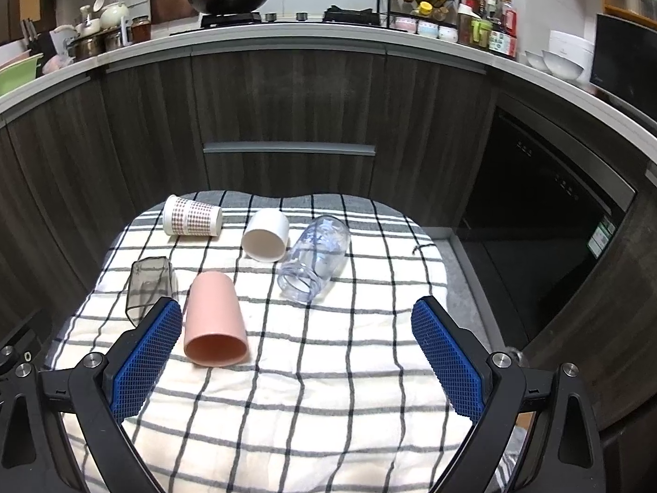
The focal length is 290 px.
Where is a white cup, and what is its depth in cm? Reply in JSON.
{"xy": [267, 231], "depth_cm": 41.0}
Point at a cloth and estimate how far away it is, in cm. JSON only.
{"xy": [337, 408], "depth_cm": 26.6}
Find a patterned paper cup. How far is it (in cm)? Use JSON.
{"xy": [184, 216], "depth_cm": 45.5}
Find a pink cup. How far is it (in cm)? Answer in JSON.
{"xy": [215, 300], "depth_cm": 31.4}
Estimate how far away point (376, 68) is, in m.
0.751
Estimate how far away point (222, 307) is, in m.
0.309
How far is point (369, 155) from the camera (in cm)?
93.2
